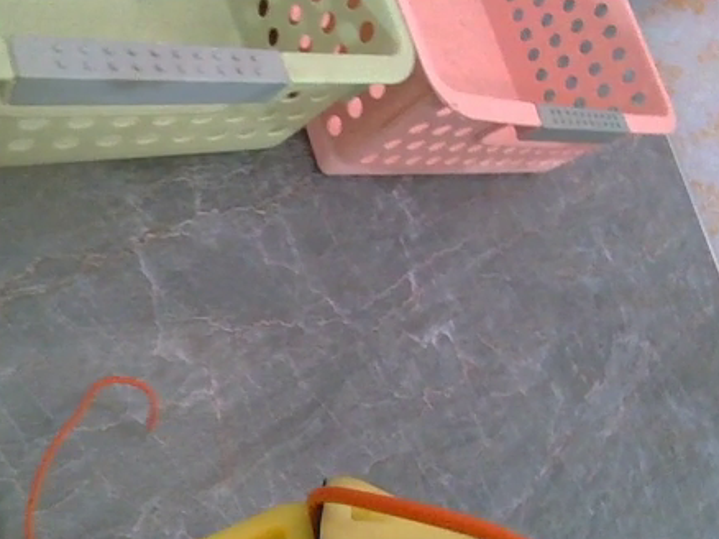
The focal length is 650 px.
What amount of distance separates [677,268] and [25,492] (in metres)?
0.48

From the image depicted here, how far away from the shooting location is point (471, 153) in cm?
32.8

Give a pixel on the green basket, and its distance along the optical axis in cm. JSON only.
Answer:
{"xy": [145, 71], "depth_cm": 16.1}

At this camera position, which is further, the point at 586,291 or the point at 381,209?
the point at 586,291

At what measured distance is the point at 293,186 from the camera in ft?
0.96

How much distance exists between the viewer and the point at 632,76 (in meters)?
0.39

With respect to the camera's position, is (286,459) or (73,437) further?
(286,459)

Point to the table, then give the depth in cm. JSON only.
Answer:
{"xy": [448, 329], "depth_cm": 32.6}

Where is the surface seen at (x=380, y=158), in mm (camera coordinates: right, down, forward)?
(9, -51, 299)

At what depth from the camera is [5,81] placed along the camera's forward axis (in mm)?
139

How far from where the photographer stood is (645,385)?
16.81 inches

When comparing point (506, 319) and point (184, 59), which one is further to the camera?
point (506, 319)

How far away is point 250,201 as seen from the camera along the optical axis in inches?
10.77

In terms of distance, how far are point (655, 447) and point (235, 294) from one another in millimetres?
296

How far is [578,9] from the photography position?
40.5cm

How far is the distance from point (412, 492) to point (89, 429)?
0.14 meters

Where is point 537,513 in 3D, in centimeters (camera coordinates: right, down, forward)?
(8.7, 12.0, 32.3)

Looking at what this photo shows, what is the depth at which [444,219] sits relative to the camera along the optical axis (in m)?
0.35

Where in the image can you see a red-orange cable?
[107, 382]

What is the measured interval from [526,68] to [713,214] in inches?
13.35
